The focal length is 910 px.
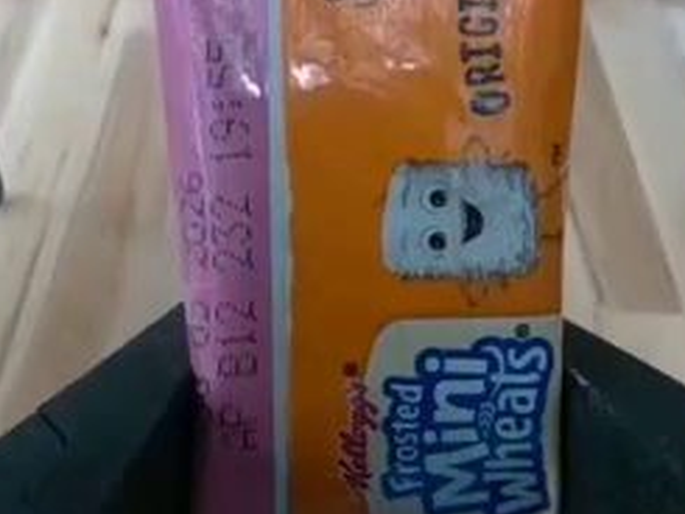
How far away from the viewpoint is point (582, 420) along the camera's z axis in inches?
3.28

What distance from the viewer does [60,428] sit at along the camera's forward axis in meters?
0.072

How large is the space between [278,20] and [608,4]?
0.581 meters

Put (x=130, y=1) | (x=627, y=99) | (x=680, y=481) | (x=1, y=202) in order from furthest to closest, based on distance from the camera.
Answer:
1. (x=130, y=1)
2. (x=627, y=99)
3. (x=1, y=202)
4. (x=680, y=481)

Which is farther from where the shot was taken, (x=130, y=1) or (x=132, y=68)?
(x=130, y=1)

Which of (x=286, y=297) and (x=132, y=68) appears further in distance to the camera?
(x=132, y=68)

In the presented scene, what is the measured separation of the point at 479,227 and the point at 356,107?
15 millimetres

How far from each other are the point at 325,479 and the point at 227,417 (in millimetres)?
11

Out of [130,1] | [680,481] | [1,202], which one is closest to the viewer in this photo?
[680,481]

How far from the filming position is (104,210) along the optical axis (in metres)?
0.465

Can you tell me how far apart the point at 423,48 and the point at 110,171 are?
1.402ft

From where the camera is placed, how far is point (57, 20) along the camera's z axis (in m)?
0.574

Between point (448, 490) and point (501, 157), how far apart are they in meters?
0.032

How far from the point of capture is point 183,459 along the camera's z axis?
8.3 cm

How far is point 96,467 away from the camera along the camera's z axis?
0.066 m

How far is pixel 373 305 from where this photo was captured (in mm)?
83

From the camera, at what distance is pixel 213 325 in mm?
83

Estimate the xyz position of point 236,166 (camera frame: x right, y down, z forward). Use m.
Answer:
(-0.010, -0.008, 0.080)

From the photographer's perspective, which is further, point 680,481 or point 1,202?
point 1,202

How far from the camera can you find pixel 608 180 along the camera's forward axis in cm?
49.3

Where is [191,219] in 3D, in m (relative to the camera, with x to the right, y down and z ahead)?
(-0.014, -0.004, 0.082)

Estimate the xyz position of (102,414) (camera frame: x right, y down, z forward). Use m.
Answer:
(-0.020, 0.013, 0.074)
